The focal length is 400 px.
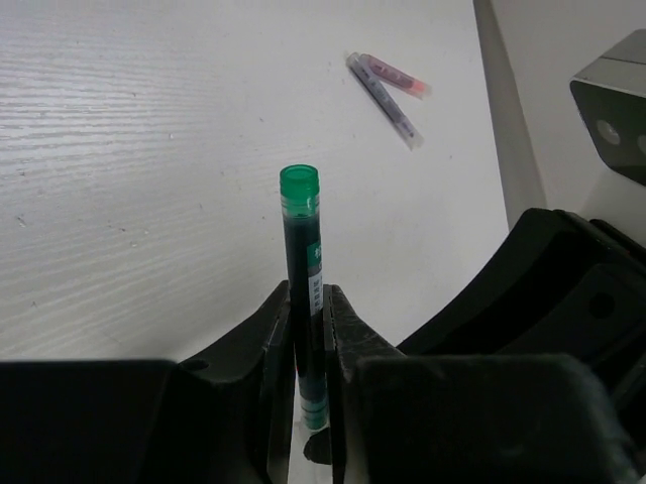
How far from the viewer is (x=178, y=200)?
20.7cm

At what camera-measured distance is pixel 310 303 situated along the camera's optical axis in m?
0.115

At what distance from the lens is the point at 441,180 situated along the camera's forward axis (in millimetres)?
453

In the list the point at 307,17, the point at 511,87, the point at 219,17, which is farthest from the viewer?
the point at 511,87

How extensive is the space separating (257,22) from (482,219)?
410mm

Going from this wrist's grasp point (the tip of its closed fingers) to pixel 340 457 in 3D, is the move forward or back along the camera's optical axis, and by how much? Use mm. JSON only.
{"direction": "back", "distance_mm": 78}

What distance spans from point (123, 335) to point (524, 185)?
66.8cm

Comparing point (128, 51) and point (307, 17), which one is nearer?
point (128, 51)

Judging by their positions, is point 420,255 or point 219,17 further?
point 420,255

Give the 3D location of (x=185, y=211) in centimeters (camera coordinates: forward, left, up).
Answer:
(21.1, 7.5, 1.9)

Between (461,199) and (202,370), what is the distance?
0.472 metres

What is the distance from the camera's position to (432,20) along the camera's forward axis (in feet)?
1.506

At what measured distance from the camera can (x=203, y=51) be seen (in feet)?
0.732

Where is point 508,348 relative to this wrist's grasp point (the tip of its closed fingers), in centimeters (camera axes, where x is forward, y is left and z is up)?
(-1.9, -6.6, -1.7)

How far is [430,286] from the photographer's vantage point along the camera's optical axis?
0.420 metres

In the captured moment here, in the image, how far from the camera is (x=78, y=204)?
172mm

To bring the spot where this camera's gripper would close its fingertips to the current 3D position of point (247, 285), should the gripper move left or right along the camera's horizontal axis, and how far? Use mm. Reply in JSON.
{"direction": "left", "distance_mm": 41}

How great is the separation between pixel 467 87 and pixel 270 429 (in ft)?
1.831

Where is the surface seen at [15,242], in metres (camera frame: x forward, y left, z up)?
(0.154, 0.123, 0.002)

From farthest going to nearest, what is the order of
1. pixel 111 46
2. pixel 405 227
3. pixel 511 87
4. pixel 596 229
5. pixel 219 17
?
1. pixel 511 87
2. pixel 405 227
3. pixel 219 17
4. pixel 111 46
5. pixel 596 229

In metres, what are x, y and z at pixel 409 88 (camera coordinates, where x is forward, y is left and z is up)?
(0.396, -0.084, 0.161)

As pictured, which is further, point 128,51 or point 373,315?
point 373,315

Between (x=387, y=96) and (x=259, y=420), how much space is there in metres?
0.334

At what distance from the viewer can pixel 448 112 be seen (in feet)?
1.567

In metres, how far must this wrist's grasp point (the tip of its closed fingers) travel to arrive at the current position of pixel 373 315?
0.198

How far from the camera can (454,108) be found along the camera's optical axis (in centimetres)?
49.5

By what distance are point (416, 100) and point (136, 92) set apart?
303 mm
